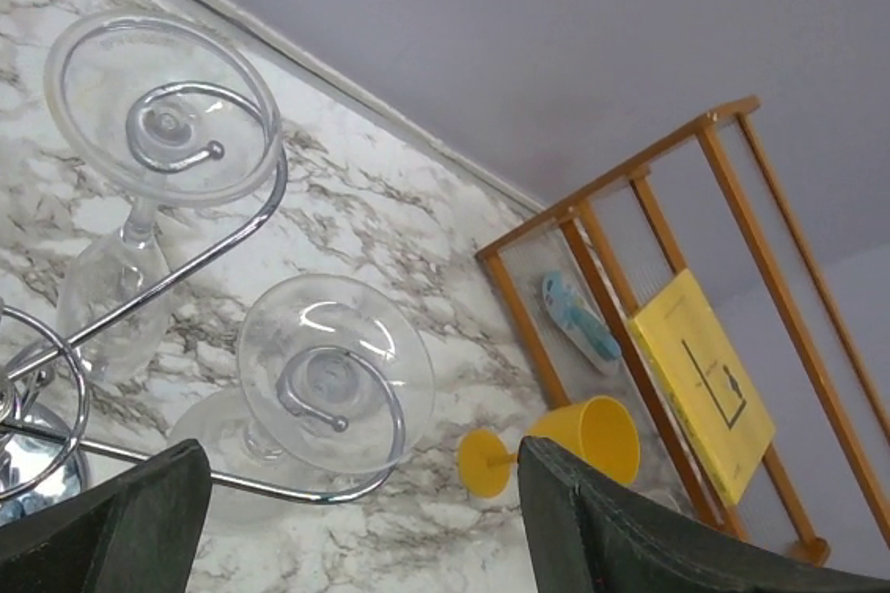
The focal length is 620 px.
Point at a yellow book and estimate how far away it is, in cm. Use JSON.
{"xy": [678, 334], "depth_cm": 62.7}
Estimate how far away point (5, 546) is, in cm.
8.2
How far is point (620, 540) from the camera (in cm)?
8.5
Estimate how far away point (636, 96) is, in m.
0.673
